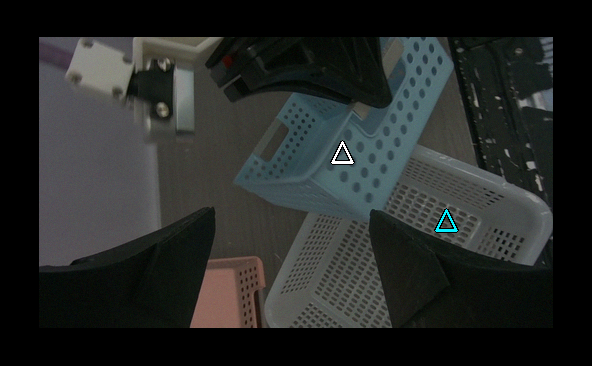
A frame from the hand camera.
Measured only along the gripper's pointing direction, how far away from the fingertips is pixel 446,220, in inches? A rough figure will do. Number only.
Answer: 6
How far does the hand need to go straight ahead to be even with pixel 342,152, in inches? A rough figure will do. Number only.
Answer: 3
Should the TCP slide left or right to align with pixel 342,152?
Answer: right
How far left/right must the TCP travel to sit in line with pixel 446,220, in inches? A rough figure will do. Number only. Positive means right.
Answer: +10
